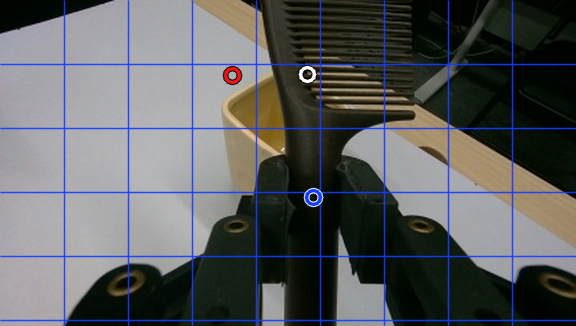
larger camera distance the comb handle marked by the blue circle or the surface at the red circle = The surface at the red circle.
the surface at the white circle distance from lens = 8.4 centimeters.
